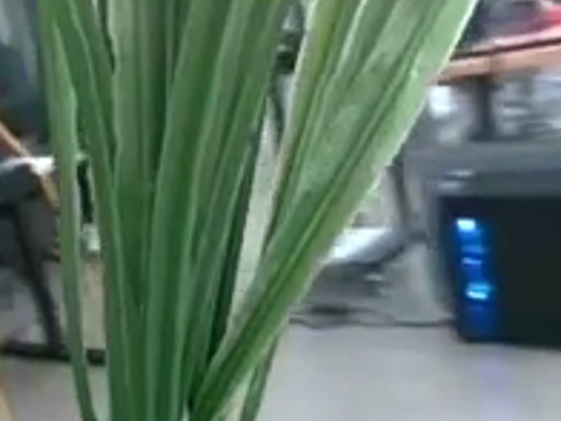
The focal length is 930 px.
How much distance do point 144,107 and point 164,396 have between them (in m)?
0.033

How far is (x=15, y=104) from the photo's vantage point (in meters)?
5.090

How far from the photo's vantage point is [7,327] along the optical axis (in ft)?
12.603

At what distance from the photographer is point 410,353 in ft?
9.863

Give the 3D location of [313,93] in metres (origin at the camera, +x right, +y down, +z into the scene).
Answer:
(0.003, -0.013, 0.112)

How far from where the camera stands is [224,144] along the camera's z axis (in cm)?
10.7

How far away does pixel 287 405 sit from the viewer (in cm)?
278.4

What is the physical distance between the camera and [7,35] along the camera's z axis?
5.058m

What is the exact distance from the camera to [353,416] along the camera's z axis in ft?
8.638

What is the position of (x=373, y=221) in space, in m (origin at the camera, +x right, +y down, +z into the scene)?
(0.342, 0.054, 3.825)

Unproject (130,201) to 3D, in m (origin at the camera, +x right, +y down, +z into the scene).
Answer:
(-0.017, -0.001, 0.106)

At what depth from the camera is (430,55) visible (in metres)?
0.117

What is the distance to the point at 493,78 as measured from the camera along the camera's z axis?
3.459 m

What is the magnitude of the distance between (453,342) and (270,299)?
2991 millimetres

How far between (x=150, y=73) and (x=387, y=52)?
28 millimetres
